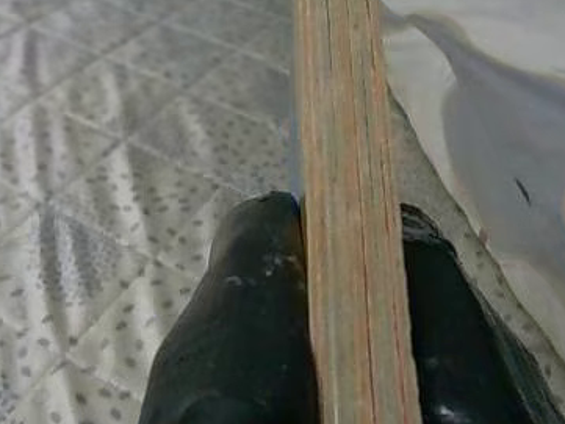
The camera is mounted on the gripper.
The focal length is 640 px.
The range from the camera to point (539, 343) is 50.1 cm.
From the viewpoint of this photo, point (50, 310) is 43.8 cm away.
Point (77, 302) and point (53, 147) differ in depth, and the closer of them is point (77, 302).
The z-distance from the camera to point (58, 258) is 46.9 cm.
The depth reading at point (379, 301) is 6.4 cm.
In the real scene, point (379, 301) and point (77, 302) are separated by 41.6 cm, point to point.
